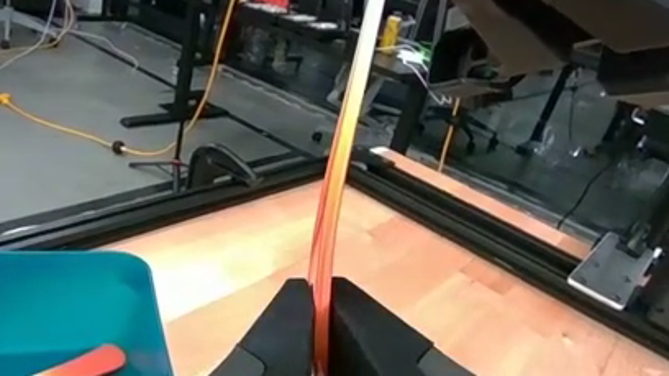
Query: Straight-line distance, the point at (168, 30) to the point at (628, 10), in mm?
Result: 5034 mm
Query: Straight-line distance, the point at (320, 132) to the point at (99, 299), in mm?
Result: 3204 mm
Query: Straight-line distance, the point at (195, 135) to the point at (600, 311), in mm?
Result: 2689 mm
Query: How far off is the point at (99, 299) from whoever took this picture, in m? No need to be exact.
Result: 0.30 m
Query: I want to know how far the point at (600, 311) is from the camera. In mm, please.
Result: 513 mm
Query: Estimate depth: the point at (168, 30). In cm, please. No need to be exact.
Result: 470 cm
